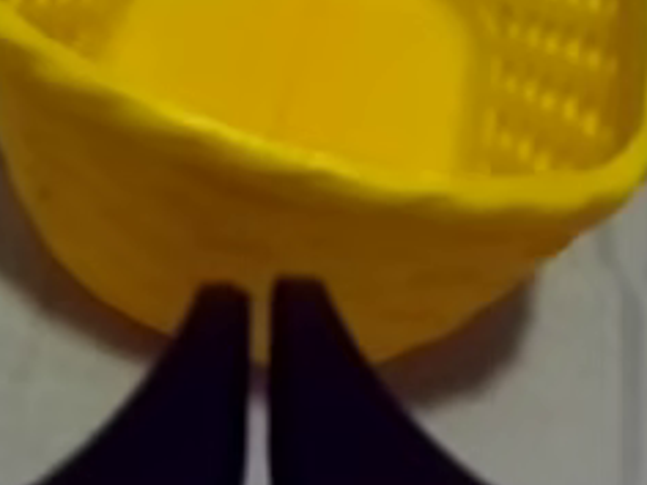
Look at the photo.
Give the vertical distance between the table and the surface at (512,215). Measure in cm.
It's 10.2 cm up.

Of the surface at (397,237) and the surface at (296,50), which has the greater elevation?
The surface at (397,237) is higher.

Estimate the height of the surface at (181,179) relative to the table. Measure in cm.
It's 8.9 cm up.

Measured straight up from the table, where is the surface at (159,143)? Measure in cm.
It's 9.8 cm up.

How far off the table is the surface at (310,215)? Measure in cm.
Its height is 9.2 cm.

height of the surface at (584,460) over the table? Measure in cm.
It's 0.0 cm up.

